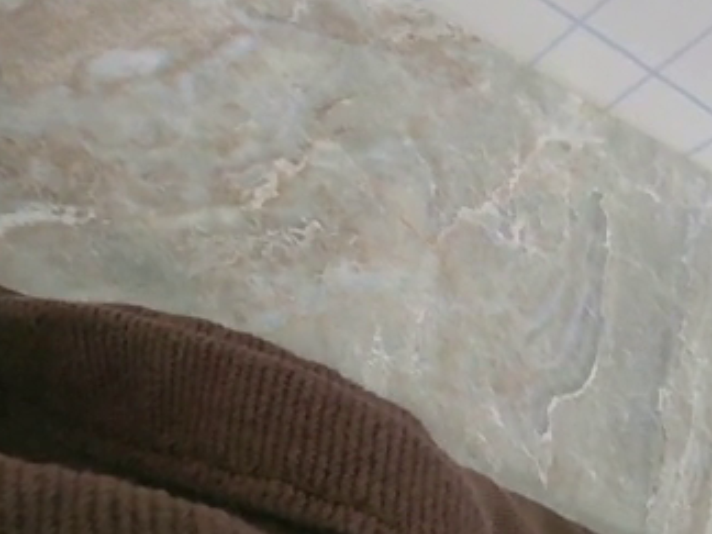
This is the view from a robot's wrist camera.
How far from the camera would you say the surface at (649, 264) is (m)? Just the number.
0.475
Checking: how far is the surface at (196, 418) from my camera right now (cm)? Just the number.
8.5
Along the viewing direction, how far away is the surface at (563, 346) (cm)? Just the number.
40.4
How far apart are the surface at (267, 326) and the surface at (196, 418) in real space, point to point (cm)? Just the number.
23.5
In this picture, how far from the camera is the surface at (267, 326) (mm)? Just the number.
319
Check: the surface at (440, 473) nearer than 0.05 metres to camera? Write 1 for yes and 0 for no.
0
